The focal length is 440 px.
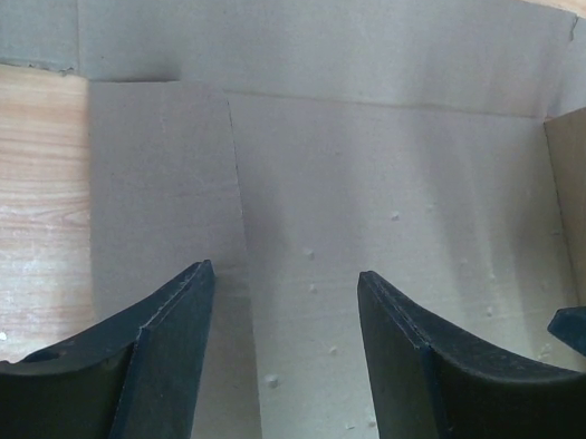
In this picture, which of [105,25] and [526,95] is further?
[526,95]

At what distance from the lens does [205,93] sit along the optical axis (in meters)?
0.183

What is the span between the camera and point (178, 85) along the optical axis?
0.179 m

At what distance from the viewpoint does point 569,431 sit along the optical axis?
1.69 inches

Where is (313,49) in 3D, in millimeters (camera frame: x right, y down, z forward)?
(9, -79, 203)

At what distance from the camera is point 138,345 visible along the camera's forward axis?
0.079 metres

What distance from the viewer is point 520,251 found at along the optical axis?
0.835 feet

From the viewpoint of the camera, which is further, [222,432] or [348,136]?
[348,136]

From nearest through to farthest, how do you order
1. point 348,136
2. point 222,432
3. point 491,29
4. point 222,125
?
point 222,432
point 222,125
point 348,136
point 491,29

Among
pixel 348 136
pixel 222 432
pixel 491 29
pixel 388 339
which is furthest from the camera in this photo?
pixel 491 29

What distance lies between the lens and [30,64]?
0.526 feet

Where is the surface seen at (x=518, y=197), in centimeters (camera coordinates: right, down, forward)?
(13.3, -1.3, 25.8)

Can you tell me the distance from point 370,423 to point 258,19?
0.185 meters

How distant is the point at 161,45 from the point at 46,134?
5.8cm

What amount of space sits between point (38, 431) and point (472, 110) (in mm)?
248

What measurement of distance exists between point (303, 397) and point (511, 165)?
180 millimetres

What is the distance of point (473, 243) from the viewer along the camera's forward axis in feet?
0.804

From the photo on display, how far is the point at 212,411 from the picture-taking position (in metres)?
0.159

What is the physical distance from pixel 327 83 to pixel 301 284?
0.096m

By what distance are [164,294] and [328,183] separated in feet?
0.380

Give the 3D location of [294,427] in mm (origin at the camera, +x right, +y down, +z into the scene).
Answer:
(0, 85, 178)

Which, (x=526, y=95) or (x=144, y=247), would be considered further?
(x=526, y=95)

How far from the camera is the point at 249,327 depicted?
0.569 feet
